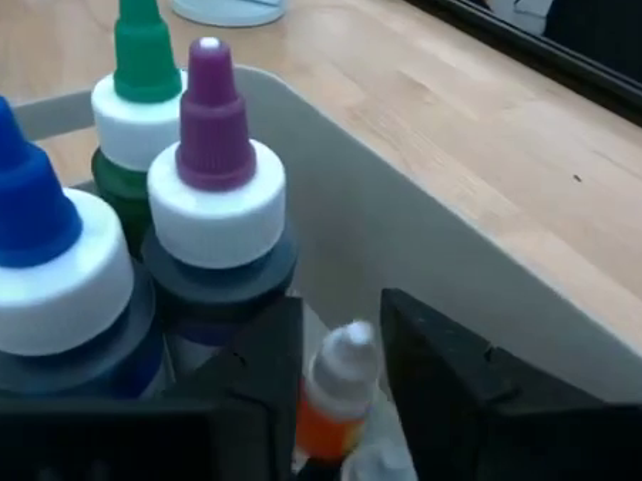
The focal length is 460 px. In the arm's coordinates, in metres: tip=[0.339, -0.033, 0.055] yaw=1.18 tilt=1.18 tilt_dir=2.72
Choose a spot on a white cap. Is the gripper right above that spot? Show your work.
White cap: pixel (37, 309)
Where the gripper would land: (317, 430)
Gap right in the picture ≈ -0.053 m
Gap up in the picture ≈ -0.023 m (measured parallel to the ground, though from here the point appears above the landing spot)
Picture right, in the arm's axes = (cos(yaw), sin(yaw)) = (cos(1.18), sin(1.18)) = (0.381, 0.925)
Picture up, in the arm's axes = (-sin(yaw), cos(yaw)) = (-0.925, 0.381)
Move = gap right × picture right + gap up × picture up = -0.053 × (0.381, 0.925) + (-0.023) × (-0.925, 0.381) = (0.001, -0.058) m
New position = tip + move = (0.339, -0.033) + (0.001, -0.058) = (0.340, -0.091) m
Length of the move = √(0.001² + (-0.058)²) = 0.058 m
Lined up (within 0.02 m)? 0.058 ≥ 0.02, so no
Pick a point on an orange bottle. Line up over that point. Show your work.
Orange bottle: pixel (342, 374)
Where the gripper would land: (317, 430)
Gap right in the picture ≈ 0.000 m
Gap up in the picture ≈ -0.013 m (measured parallel to the ground, though from here the point appears above the landing spot)
Picture right, in the arm's axes = (cos(yaw), sin(yaw)) = (cos(1.18), sin(1.18)) = (0.381, 0.925)
Picture up, in the arm's axes = (-sin(yaw), cos(yaw)) = (-0.925, 0.381)
Move = gap right × picture right + gap up × picture up = 0.000 × (0.381, 0.925) + (-0.013) × (-0.925, 0.381) = (0.012, -0.005) m
New position = tip + move = (0.339, -0.033) + (0.012, -0.005) = (0.351, -0.038) m
Length of the move = √(0.012² + (-0.005)²) = 0.013 m
Already lined up (within 0.02 m)? 0.013 < 0.02, so yes
